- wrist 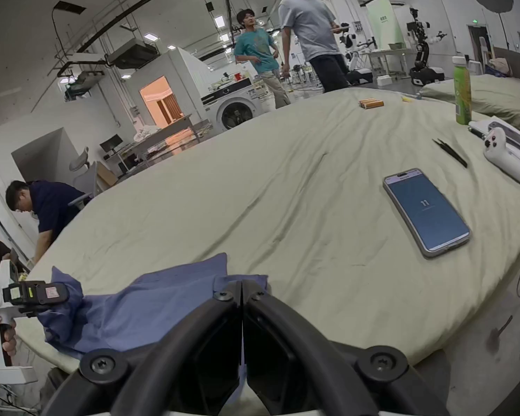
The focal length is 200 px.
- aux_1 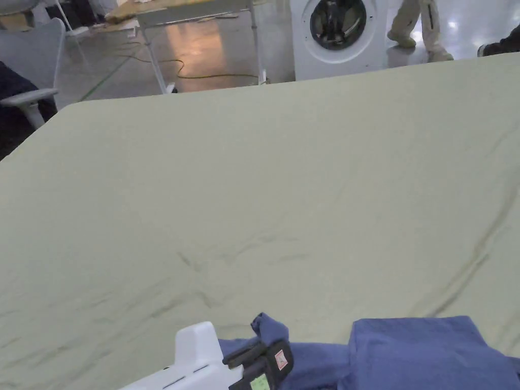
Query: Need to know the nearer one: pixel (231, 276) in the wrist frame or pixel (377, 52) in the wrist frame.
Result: pixel (231, 276) in the wrist frame
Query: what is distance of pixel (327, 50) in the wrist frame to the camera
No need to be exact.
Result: 1183 mm
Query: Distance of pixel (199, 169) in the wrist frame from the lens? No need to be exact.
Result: 670 mm
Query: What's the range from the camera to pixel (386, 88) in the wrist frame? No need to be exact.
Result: 2844 mm
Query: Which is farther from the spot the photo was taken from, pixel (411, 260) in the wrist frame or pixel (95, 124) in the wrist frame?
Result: pixel (95, 124) in the wrist frame
